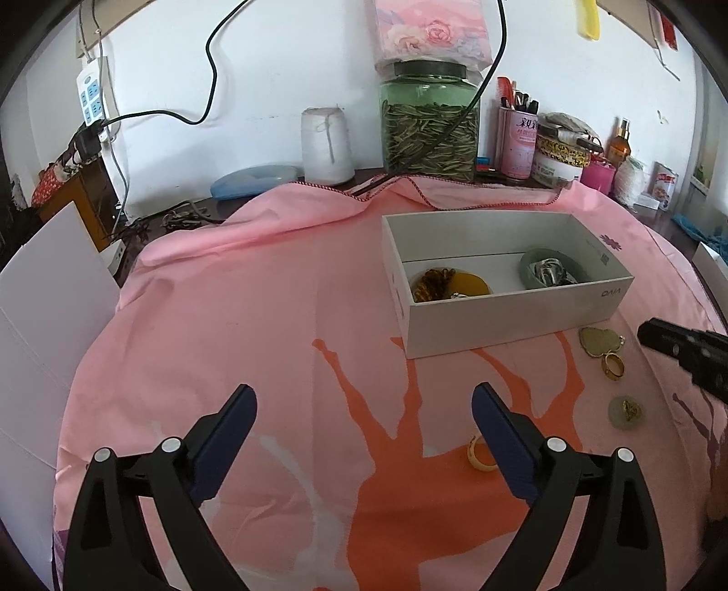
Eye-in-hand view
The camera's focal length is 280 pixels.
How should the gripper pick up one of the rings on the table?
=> Close gently on the band so it doesn't get bent or slip away.
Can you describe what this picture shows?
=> A two-fingered gripper is over a table with a pink and orange cloth, where small pieces of jewellery lie near a white box, with jars and other household items along the wall behind.
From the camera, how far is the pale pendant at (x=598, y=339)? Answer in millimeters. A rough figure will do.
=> 157
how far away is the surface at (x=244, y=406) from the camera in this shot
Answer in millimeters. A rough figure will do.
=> 93
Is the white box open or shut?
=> The white box is open at the top.
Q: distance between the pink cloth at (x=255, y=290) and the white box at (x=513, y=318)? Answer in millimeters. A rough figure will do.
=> 193
